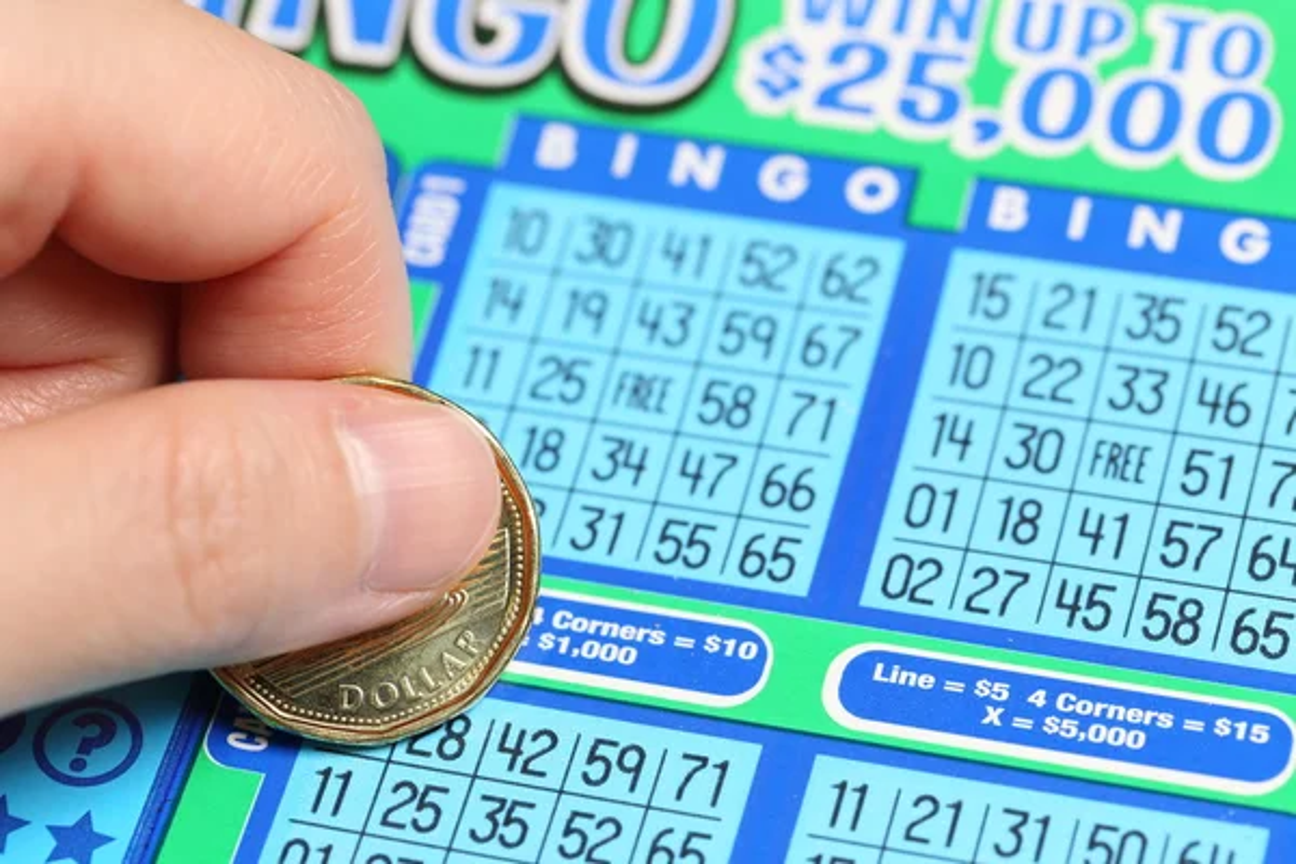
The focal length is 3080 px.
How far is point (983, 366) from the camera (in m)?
0.242
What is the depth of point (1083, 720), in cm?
22.3
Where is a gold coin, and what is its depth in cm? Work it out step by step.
Position in the image: (415, 644)
Edge pixels: (303, 735), (536, 528)
Size in the image = √((536 - 303)² + (735 - 528)²) = 312 px
Actual size ≈ 2.3 cm
Depth = focal length · actual size / size in the image = 3080 · 2.3 / 312 = 22.7 cm
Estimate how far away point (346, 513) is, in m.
0.207
